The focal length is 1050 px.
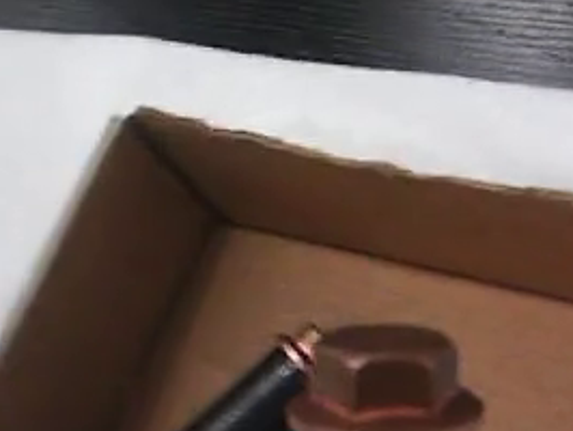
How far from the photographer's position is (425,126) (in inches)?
10.51

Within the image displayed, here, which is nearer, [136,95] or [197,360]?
[197,360]

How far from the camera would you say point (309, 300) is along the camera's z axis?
0.831 feet

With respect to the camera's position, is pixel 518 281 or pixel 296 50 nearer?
pixel 518 281

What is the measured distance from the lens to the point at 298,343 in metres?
0.241

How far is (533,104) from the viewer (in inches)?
10.19

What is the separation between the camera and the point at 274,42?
0.293 meters

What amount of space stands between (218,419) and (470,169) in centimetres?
8.6

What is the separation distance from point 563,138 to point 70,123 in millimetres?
132

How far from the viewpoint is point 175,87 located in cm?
29.2

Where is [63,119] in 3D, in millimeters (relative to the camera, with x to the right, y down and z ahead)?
(-60, -26, 295)

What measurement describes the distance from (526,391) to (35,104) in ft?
0.515

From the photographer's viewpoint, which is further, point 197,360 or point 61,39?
point 61,39

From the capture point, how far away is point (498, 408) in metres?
0.229

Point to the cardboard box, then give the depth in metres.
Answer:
(477, 231), 0.223 metres

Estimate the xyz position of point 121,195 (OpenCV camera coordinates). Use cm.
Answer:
(-3.7, -0.5, 24.4)

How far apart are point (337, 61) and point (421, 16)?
26 mm

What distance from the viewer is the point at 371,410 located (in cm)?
10.2
